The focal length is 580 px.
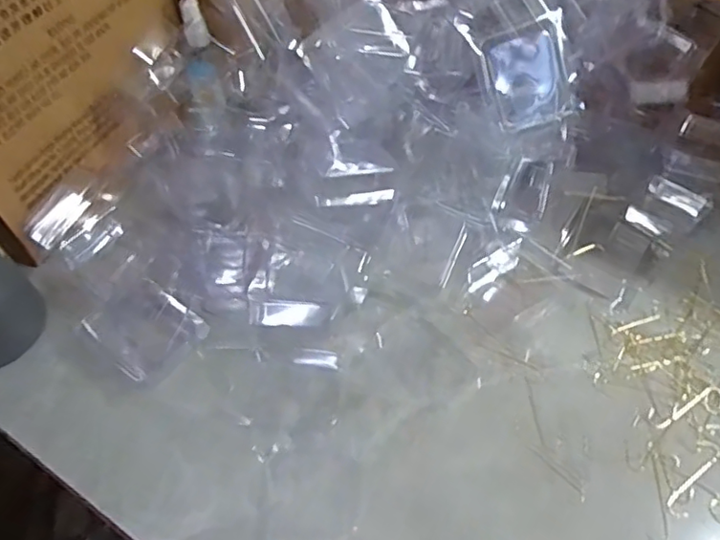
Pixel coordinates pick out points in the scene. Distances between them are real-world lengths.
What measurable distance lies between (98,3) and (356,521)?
1.597 feet

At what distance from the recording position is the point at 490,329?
1.591ft

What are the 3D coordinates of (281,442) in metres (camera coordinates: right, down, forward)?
(-0.058, 0.127, 0.436)

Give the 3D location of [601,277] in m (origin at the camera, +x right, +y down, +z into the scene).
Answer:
(0.213, 0.007, 0.514)

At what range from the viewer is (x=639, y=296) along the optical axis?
50.5 centimetres

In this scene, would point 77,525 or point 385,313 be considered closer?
point 385,313

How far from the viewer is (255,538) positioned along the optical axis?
15.52 inches

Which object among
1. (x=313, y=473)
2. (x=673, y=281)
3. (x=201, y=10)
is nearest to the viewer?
(x=313, y=473)

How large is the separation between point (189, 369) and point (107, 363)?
6.9cm

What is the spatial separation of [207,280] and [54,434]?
0.550 feet

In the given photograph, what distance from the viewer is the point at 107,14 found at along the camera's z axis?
20.84 inches

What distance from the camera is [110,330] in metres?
0.485

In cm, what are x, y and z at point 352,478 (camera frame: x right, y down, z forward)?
(-0.5, 14.7, 41.6)

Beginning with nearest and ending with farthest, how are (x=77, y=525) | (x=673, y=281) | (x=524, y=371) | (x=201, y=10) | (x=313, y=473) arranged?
1. (x=313, y=473)
2. (x=524, y=371)
3. (x=673, y=281)
4. (x=201, y=10)
5. (x=77, y=525)

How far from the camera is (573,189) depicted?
1.734 ft

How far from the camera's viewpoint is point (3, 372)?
48.7 centimetres

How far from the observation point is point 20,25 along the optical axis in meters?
0.457

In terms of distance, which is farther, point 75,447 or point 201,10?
point 201,10

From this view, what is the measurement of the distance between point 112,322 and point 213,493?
6.66 inches

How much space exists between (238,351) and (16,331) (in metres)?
0.189

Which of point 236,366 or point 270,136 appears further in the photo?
point 270,136

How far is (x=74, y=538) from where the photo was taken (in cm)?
71.4

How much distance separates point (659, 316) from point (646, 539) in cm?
18.4
